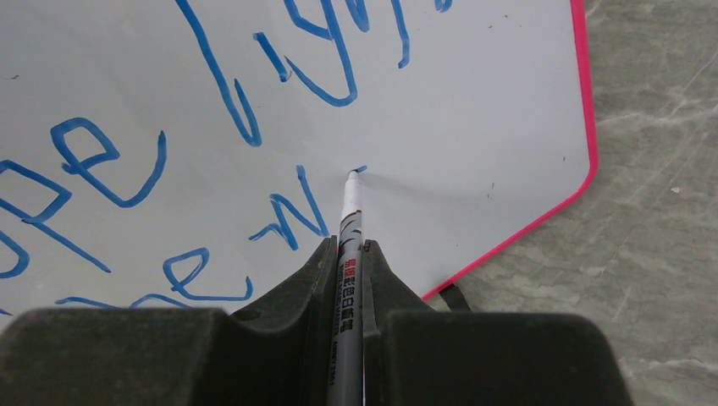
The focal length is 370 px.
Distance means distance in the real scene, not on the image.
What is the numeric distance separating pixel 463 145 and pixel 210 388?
0.182 m

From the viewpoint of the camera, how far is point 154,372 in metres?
0.031

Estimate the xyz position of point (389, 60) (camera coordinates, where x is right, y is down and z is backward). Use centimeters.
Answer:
(1.0, -6.1, -15.8)

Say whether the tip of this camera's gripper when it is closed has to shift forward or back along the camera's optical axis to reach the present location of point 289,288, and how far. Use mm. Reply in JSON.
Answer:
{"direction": "back", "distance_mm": 59}

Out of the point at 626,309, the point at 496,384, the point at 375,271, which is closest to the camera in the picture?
the point at 496,384

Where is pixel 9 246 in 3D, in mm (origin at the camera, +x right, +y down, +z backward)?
(-148, 19, -151)

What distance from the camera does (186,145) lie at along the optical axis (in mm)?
151

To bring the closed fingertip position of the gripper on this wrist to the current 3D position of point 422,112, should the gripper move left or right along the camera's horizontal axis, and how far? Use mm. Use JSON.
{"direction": "right", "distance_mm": 34}

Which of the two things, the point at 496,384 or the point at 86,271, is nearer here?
the point at 496,384

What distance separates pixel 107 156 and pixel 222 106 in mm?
49

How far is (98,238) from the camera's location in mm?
163

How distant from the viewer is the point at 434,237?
0.235m

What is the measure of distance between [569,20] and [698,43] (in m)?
0.194

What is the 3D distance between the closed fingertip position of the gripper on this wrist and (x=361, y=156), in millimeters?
53

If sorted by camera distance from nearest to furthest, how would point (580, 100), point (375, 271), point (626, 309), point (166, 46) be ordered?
1. point (375, 271)
2. point (166, 46)
3. point (580, 100)
4. point (626, 309)

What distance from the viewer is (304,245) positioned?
0.671 ft

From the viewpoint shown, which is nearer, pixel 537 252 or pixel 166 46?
pixel 166 46

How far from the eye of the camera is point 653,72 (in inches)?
11.24

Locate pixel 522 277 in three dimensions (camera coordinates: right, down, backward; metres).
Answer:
(0.121, 0.058, -0.282)

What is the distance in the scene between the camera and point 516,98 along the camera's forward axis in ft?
0.635

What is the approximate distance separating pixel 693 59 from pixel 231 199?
35.2 cm

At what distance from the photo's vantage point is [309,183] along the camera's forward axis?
0.597 feet

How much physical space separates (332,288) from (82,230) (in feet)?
0.405

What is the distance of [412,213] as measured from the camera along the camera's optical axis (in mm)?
217

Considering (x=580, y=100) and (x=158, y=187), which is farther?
(x=580, y=100)

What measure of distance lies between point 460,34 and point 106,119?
148 millimetres

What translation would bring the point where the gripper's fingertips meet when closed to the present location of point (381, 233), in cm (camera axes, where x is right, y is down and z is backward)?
(1.5, 0.0, -6.8)
